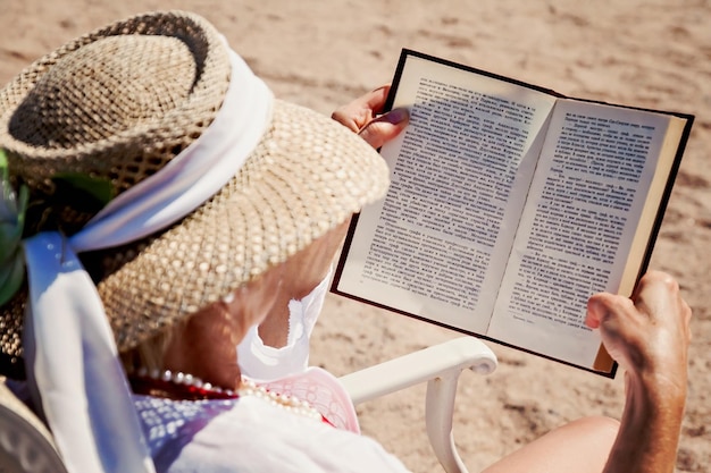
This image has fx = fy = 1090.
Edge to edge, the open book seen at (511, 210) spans 265 mm.
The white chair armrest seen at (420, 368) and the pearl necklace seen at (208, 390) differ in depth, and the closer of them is the pearl necklace.
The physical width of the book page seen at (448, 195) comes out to 109 mm.
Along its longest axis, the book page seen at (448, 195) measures 202 mm.
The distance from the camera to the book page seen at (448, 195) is 886 mm.
